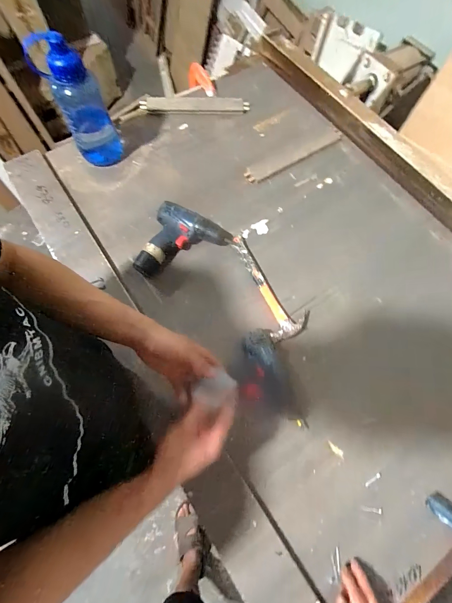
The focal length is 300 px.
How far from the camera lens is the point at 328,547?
52.7 centimetres

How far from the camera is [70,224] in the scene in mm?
685

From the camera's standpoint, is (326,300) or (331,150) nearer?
(326,300)

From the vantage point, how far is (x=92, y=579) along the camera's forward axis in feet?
3.918

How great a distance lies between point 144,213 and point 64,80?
0.292 meters

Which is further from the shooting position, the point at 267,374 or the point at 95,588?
the point at 95,588

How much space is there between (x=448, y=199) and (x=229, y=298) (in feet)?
2.065

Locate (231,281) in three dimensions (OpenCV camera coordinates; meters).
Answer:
(0.012, -0.045, 0.675)

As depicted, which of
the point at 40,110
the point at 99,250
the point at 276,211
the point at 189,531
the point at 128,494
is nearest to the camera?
the point at 128,494

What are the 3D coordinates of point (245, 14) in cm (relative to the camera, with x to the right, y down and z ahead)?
(8.6, -128.5, 133.1)

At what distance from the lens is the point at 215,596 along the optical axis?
109.8cm

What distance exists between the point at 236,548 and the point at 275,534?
69 millimetres

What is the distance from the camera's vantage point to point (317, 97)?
917 millimetres

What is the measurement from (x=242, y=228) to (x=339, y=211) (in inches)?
9.95

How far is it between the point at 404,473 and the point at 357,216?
0.567 m

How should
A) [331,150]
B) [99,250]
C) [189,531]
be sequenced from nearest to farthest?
[99,250], [331,150], [189,531]

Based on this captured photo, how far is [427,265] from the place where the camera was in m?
0.691

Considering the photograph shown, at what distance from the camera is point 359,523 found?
1.760 feet

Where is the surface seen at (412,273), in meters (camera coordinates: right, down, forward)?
(0.429, -0.063, 0.681)

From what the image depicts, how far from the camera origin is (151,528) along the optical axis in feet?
3.800

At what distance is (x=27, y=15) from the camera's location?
1.201 meters

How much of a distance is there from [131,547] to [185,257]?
1.194 metres

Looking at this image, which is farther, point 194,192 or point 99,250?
point 194,192
